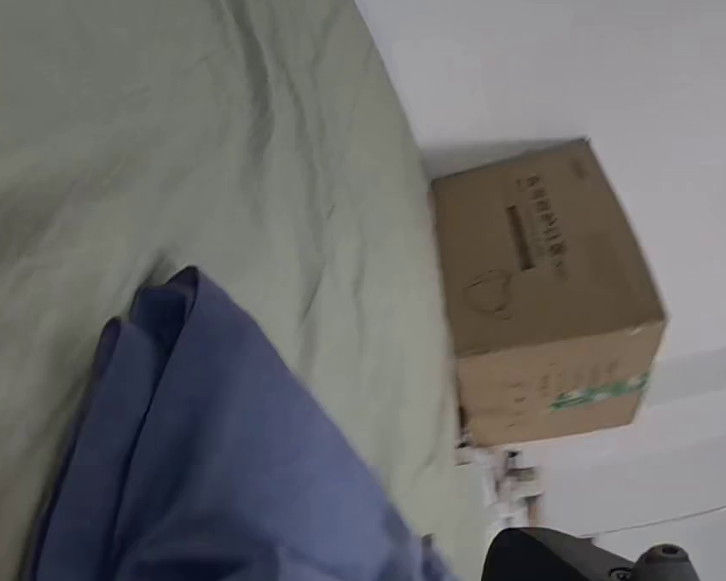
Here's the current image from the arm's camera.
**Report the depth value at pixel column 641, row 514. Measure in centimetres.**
264.3 centimetres

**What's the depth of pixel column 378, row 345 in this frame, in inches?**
18.9 inches

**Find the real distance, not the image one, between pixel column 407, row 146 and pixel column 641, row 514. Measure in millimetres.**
2900 millimetres

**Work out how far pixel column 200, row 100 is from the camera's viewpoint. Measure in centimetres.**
24.3 centimetres

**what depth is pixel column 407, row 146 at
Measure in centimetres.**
108.3 centimetres

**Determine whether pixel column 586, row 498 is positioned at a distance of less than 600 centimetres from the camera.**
Yes

